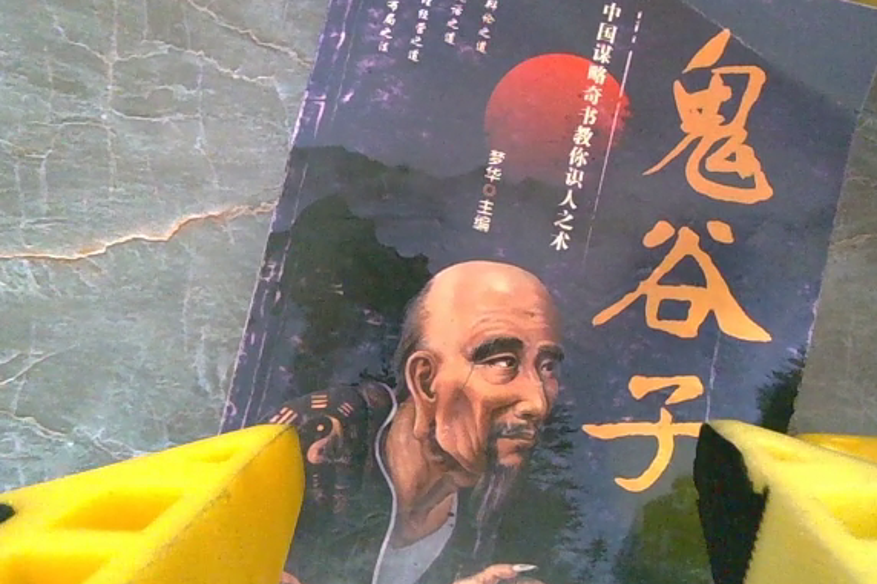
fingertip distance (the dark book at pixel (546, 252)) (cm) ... 7.3
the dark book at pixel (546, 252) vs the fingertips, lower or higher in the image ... higher
